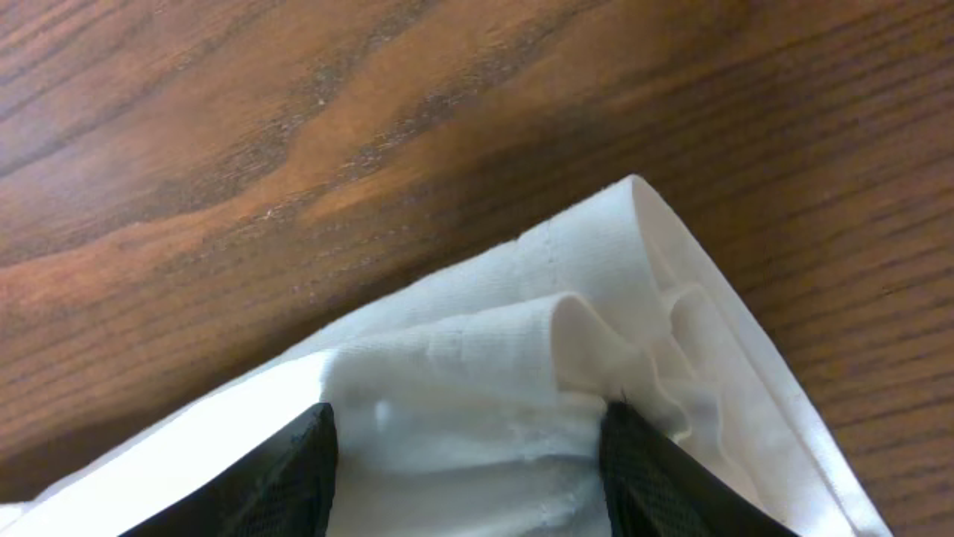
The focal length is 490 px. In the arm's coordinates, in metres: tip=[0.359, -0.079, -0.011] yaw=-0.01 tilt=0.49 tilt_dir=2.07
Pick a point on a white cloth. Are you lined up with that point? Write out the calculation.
White cloth: pixel (468, 372)
Where the gripper would land: (471, 443)
Gap right in the picture ≈ 0.001 m
Gap up in the picture ≈ 0.015 m
Picture right, in the arm's axes = (cos(yaw), sin(yaw)) = (cos(-0.01), sin(-0.01)) = (1.000, -0.010)
Picture up, in the arm's axes = (-sin(yaw), cos(yaw)) = (0.010, 1.000)
Move = gap right × picture right + gap up × picture up = 0.001 × (1.000, -0.010) + 0.015 × (0.010, 1.000) = (0.001, 0.015) m
New position = tip + move = (0.359, -0.079) + (0.001, 0.015) = (0.360, -0.064) m
Length of the move = √(0.001² + 0.015²) = 0.015 m
Lined up (within 0.02 m)? 0.015 < 0.02, so yes
